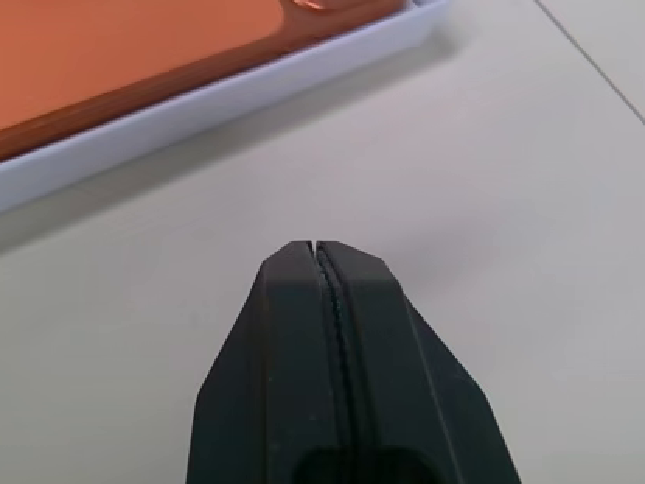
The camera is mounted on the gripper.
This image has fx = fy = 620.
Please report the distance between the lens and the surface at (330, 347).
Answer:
7.1 cm.
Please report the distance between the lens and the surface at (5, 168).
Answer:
14.2 cm.
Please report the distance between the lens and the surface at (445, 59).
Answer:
23.3 cm.
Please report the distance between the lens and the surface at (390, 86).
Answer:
22.0 cm.
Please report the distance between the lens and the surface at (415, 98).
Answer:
22.0 cm.
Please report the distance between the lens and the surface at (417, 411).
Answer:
6.4 cm.
